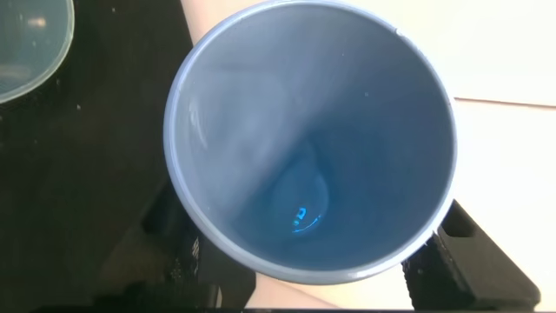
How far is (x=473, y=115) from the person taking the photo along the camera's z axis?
0.240 metres

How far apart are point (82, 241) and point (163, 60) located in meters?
0.170

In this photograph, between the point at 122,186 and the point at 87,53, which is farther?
the point at 122,186

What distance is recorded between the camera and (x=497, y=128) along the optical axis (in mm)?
235

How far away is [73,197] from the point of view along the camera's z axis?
21.2 centimetres

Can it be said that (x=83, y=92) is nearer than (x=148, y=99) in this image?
Yes

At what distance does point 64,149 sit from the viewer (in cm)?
20.1

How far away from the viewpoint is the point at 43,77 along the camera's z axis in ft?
0.336

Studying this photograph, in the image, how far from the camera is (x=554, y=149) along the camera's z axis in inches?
8.81

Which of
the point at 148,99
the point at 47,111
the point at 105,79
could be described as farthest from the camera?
the point at 148,99

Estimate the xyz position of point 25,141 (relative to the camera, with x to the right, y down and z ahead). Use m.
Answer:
(-0.161, -0.012, 0.180)

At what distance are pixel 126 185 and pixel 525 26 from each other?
354 mm

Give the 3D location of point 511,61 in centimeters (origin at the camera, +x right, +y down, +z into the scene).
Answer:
(18.9, -7.9, 22.4)

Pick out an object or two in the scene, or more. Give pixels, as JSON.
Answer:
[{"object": "blue cup", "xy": [309, 138]}]

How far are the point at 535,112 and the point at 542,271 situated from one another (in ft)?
0.466

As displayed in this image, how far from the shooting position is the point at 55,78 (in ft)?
0.617

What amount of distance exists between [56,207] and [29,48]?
0.135m

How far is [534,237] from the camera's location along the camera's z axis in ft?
0.810
